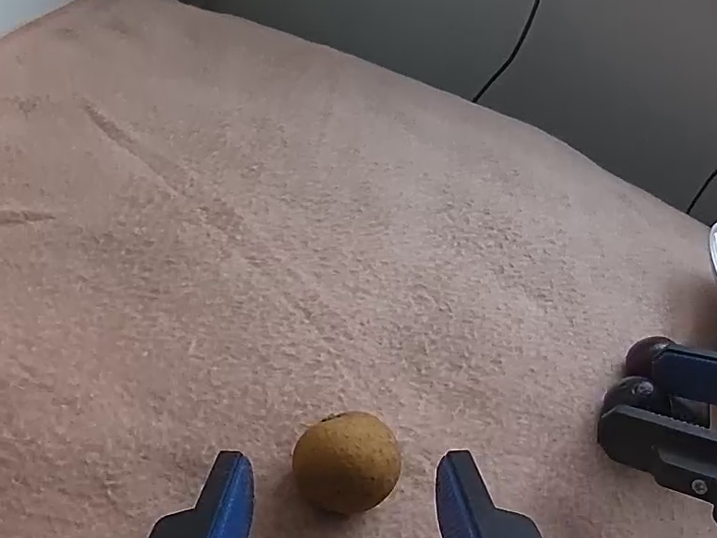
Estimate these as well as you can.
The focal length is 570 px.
Does the small round brown fruit at pixel column 348, row 458 span less than 50 millimeters in width? True or false?
=> true
Which direction, right or left, would a robot push the peach-coloured towel at pixel column 149, row 237 to get it to the small round brown fruit at pixel column 348, row 458?
=> right
The small round brown fruit at pixel column 348, row 458 remains still. In the picture, must the peach-coloured towel at pixel column 149, row 237 travel down or up to get to it?
=> down
